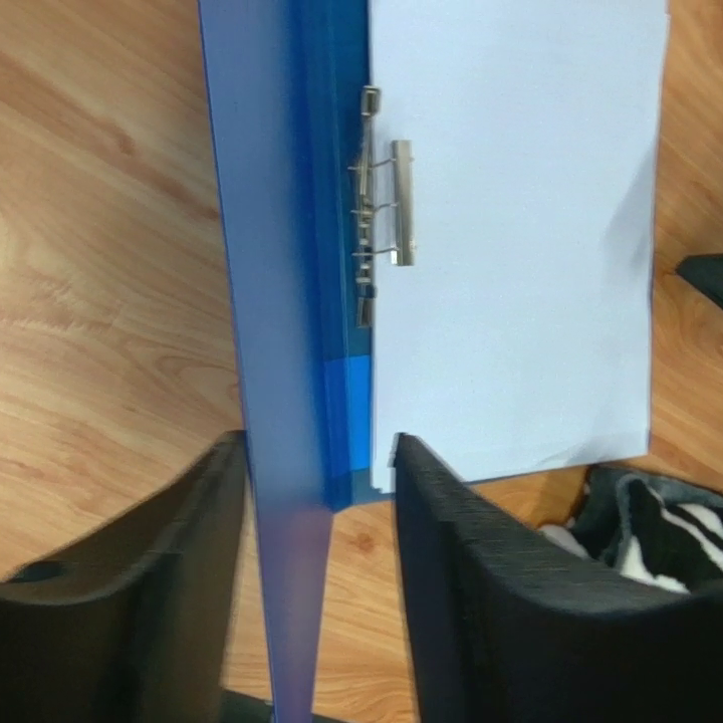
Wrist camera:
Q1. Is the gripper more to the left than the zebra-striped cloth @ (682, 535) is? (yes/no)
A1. yes

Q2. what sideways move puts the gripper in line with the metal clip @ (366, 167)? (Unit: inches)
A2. right by 0.9 inches

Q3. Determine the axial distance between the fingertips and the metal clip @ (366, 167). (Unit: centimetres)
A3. 24.5 centimetres

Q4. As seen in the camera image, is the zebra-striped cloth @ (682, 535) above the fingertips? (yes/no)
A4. no

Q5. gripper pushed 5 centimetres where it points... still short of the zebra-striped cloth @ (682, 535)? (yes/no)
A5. yes

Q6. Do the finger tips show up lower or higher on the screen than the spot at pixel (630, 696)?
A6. higher

